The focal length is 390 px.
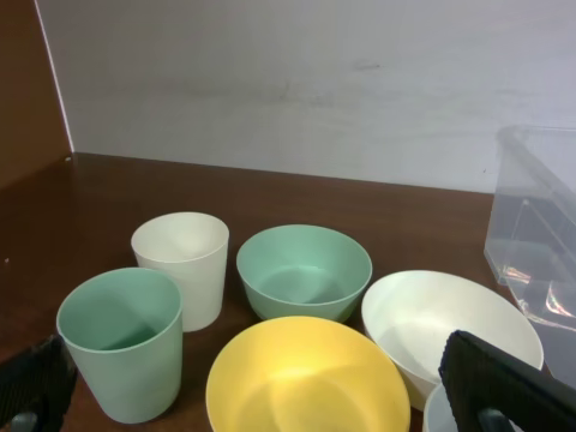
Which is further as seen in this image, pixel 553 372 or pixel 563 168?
pixel 563 168

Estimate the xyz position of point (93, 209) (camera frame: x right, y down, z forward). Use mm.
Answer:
(-269, -9, 520)

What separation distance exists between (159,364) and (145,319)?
0.059 m

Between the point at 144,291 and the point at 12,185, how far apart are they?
0.468 meters

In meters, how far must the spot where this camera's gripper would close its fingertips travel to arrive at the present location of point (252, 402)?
0.199

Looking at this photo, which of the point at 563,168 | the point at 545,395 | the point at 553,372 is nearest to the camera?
the point at 545,395

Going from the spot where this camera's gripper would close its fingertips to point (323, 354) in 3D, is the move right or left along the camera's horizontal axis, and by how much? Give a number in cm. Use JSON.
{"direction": "right", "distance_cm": 3.3}

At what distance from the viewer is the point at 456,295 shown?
1.115 ft

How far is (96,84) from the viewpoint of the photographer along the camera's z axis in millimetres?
642

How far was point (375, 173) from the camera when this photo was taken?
616mm

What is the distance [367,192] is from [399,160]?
7.1 cm

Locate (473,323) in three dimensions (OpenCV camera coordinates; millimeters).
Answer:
(153, 89, 331)

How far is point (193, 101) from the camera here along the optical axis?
0.623 m

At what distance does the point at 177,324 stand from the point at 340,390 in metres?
0.129

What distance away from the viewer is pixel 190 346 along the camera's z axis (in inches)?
12.54

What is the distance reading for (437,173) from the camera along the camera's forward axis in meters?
0.598

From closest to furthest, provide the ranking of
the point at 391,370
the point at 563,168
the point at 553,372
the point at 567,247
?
the point at 391,370 < the point at 567,247 < the point at 553,372 < the point at 563,168

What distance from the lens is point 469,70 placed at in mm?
529

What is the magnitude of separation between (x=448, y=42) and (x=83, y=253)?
0.525 metres

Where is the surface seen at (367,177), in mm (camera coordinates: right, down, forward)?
(124, -61, 621)

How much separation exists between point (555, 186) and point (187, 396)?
0.299 metres

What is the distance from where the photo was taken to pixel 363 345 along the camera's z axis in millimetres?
270

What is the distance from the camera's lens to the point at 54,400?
0.083 metres

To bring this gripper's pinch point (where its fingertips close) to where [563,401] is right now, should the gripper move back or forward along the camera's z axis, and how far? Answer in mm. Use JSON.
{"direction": "back", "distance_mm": 31}

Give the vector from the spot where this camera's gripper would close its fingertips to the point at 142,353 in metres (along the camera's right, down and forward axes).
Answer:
(-0.076, 0.045, 0.122)

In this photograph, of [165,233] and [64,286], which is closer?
[165,233]

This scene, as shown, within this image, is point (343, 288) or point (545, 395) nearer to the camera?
point (545, 395)
